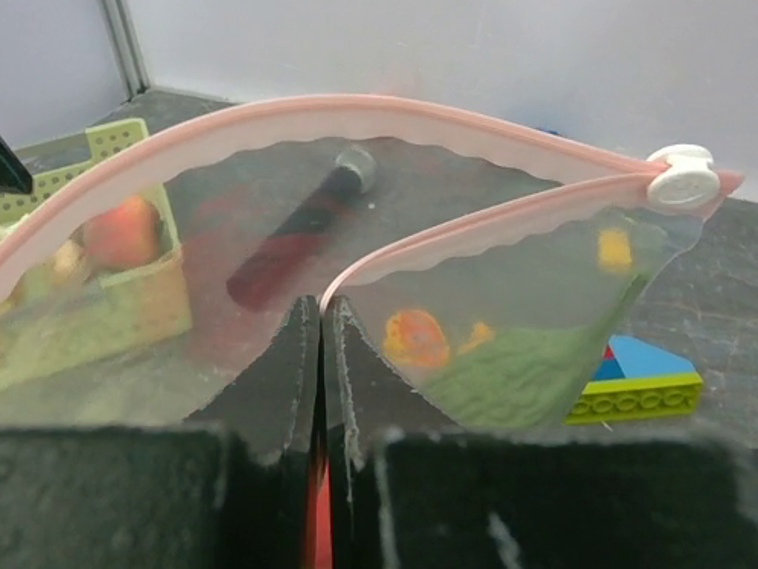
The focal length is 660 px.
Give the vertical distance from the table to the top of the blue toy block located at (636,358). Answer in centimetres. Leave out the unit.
3.2
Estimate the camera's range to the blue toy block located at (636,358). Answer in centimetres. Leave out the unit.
45.3
